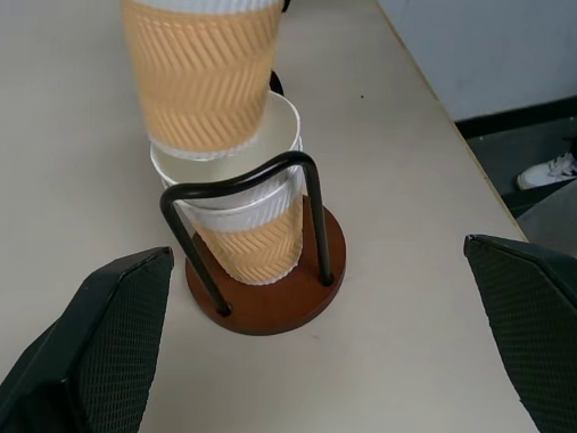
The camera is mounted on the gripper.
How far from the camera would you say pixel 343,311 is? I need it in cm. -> 26.8 cm
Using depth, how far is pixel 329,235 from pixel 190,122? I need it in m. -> 0.135 m
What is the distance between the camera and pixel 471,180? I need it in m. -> 0.309 m
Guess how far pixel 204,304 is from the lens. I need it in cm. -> 26.9 cm
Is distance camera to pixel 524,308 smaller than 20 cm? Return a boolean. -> true
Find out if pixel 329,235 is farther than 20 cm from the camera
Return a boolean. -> true
